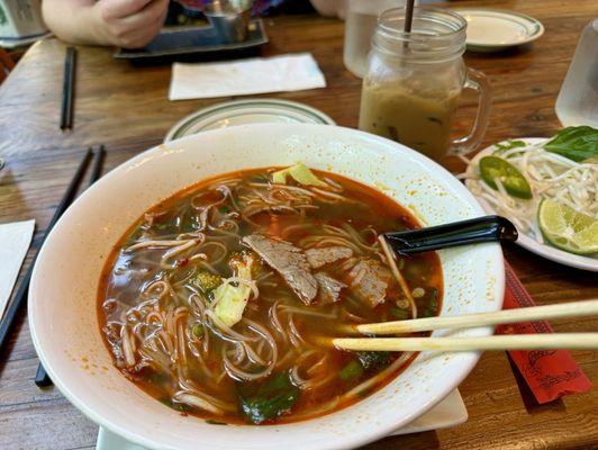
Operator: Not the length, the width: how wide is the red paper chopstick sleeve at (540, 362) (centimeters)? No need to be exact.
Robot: 3 cm
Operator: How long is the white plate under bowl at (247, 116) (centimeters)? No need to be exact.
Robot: 17 cm
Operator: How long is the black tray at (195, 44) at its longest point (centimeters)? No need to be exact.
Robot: 20 cm
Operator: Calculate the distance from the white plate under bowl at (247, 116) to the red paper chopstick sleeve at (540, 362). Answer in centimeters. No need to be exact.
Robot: 38 cm
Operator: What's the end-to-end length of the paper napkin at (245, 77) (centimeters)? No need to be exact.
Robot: 18 cm
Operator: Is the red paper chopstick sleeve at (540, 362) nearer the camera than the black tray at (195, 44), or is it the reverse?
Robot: The red paper chopstick sleeve
